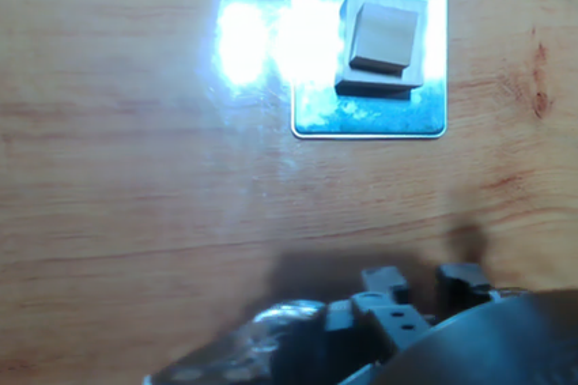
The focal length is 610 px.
[request] What width must the gripper clear to close on the block at (x=384, y=33)? Report lengths in mm.
[reply] 32
